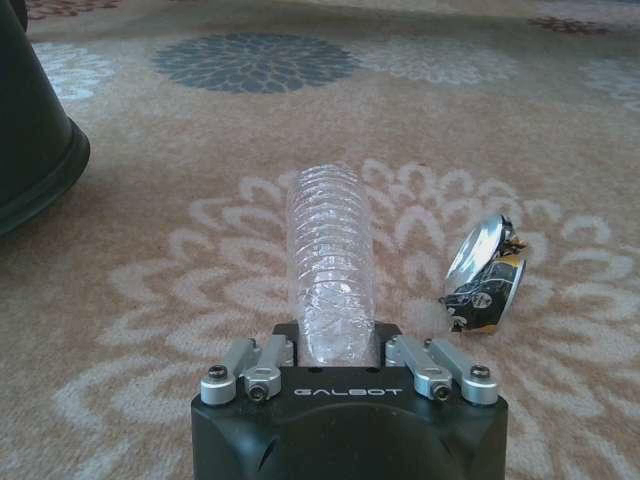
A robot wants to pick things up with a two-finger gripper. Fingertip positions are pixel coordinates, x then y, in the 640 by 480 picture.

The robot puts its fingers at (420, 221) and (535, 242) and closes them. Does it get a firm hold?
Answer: No

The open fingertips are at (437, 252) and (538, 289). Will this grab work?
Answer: Yes

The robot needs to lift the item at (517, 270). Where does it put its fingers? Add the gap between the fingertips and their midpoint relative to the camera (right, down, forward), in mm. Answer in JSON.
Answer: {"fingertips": [[439, 261], [534, 294]], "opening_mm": 60, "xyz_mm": [109, 23, 251]}

